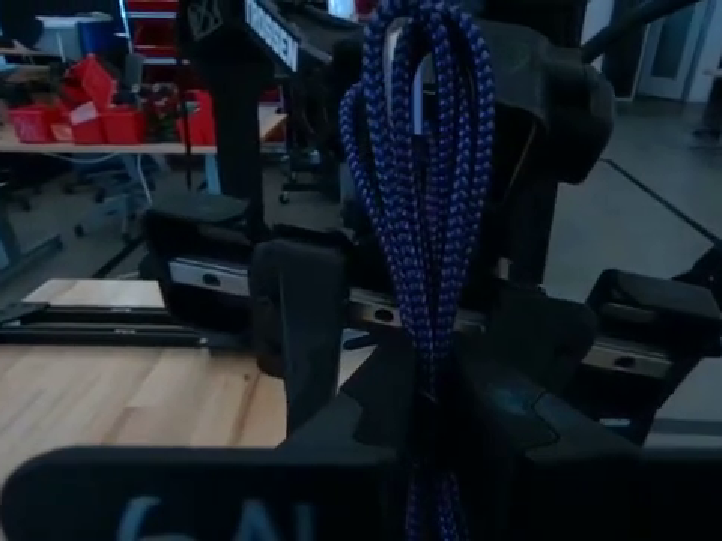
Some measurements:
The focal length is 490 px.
Operator: What's the camera depth reading for the point at <11, 215>, in centimeters? Return JSON.
Robot: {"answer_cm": 349.4}
Operator: What's the camera depth reading for the point at <643, 265>, in centimeters? Return JSON.
Robot: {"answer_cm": 293.2}
Operator: What's the camera depth reading for the point at <194, 214>, in centimeters? Return JSON.
Robot: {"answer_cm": 17.3}
Operator: What's the camera depth reading for the point at <447, 287>, in centimeters? Return JSON.
Robot: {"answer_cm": 9.5}
Operator: What's the camera depth reading for the point at <688, 48>, in centimeters? Return JSON.
Robot: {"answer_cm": 540.4}
